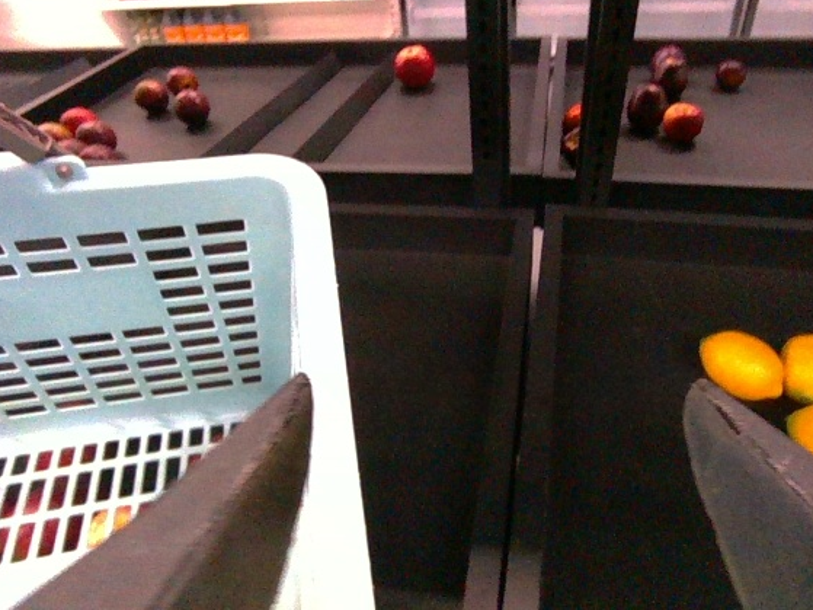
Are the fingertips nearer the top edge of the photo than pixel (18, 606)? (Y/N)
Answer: Y.
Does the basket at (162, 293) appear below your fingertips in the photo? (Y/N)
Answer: N.
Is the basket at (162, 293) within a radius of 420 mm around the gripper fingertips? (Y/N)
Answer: Y.
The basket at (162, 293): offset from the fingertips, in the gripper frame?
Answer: Left 183 mm / down 117 mm / forward 216 mm.
